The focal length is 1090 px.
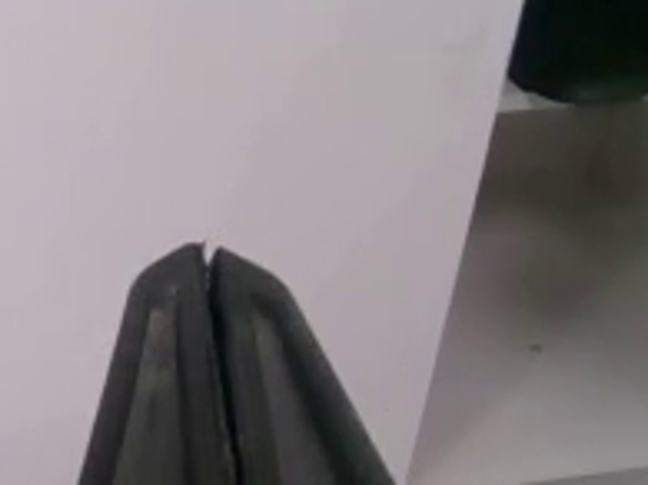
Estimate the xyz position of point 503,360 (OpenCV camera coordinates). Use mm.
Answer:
(114, 78, 740)

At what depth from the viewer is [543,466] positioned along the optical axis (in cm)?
68.0

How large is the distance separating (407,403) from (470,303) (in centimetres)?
21.4

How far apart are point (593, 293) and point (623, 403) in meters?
0.095

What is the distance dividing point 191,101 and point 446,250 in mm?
145

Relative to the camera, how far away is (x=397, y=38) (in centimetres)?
43.8

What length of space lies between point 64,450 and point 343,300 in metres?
0.167

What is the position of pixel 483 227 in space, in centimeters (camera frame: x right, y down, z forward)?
(11.3, -0.9, 83.8)

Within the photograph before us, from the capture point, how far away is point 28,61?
40.8cm

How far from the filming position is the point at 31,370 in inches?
20.18

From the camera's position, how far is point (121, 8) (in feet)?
1.319

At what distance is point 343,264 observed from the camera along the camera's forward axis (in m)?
0.506

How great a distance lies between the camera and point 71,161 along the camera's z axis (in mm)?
441

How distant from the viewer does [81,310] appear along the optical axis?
19.42 inches

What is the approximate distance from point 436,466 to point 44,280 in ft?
0.969

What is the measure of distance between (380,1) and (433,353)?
0.194 m

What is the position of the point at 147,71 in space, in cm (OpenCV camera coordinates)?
(-6.9, -6.6, 42.2)

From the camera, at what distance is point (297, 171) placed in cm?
46.8
